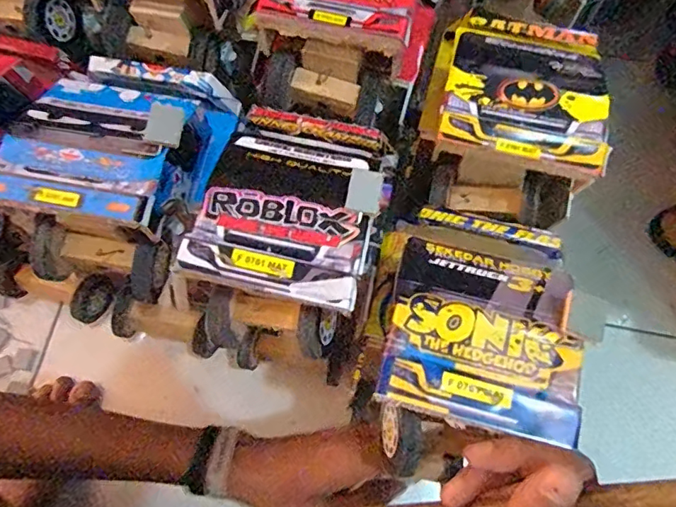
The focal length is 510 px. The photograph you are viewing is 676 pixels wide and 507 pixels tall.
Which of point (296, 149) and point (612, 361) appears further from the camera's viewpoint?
point (612, 361)

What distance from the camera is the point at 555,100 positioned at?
32.2cm

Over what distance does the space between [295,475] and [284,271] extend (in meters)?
0.164

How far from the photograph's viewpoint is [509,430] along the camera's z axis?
250mm

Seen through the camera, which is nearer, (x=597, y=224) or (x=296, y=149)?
(x=296, y=149)

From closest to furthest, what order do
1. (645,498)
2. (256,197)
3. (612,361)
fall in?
(645,498) → (256,197) → (612,361)

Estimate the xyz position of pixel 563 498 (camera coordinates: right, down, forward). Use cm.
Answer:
(9.4, 10.3, 21.7)

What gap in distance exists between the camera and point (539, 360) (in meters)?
0.267

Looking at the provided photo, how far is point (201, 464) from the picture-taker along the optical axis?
367mm

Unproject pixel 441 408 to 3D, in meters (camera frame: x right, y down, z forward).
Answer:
(0.051, 0.076, 0.254)

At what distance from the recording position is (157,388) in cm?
57.5

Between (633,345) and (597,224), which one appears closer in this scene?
(633,345)

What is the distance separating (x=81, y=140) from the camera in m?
0.316

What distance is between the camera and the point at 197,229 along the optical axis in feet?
0.964

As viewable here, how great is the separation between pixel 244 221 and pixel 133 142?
8.6 cm

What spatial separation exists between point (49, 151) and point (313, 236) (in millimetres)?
169

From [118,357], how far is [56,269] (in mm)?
268

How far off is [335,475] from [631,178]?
52.0cm

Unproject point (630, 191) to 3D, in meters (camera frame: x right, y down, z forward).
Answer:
(0.361, -0.077, 0.636)

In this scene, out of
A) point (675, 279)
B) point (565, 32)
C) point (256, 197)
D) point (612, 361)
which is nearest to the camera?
point (256, 197)

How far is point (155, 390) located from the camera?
0.573 metres

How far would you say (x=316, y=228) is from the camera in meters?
0.296

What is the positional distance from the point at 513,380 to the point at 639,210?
47.9cm
